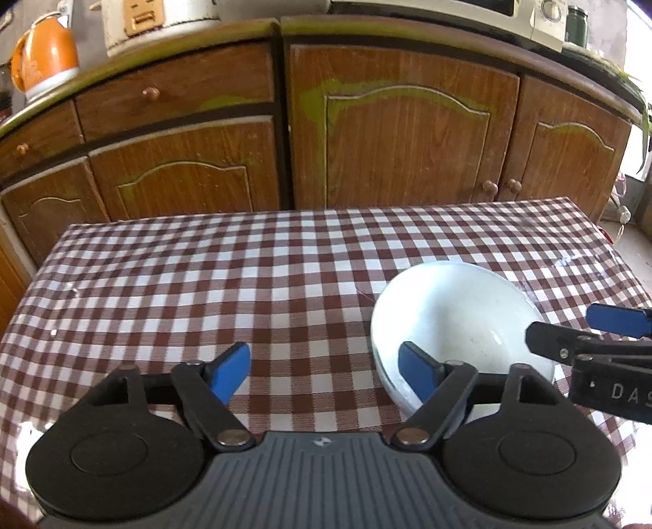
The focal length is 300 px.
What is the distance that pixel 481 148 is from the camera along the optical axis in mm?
430

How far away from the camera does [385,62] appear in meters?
0.346

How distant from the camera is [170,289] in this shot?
0.279 m

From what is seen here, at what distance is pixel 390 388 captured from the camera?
14.9 centimetres

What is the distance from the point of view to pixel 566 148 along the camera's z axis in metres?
0.408

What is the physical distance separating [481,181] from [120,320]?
0.574 m

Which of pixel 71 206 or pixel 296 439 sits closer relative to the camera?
pixel 296 439

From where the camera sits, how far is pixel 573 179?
1.479 ft

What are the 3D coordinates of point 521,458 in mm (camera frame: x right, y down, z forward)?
(42, 39, 45)

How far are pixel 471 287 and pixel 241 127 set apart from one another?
15.76 inches

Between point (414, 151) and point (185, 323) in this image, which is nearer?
point (185, 323)

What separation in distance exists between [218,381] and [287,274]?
0.620 ft

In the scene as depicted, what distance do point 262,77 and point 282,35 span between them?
7.5 centimetres

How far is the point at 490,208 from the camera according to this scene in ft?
1.346

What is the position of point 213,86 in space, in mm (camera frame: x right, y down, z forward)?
(-167, -286, 369)

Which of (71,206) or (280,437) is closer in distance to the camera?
(280,437)

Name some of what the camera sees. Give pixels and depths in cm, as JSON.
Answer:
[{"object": "white bowl", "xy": [460, 322], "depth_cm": 22.0}, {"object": "checked table", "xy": [245, 285], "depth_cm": 28.2}]

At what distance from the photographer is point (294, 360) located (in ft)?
0.748
